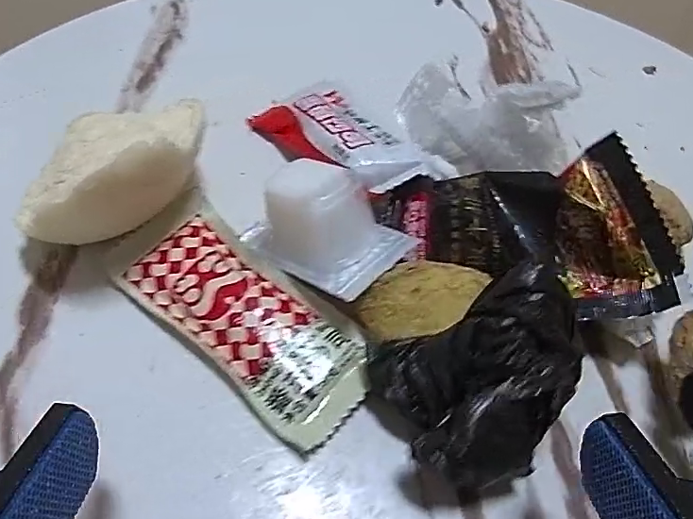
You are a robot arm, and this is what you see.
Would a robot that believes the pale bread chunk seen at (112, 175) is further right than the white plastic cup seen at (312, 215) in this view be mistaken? yes
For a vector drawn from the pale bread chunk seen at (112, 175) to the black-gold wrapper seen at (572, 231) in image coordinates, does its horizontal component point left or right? right
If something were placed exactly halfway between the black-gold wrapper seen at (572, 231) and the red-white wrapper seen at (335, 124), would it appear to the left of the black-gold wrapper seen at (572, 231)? yes
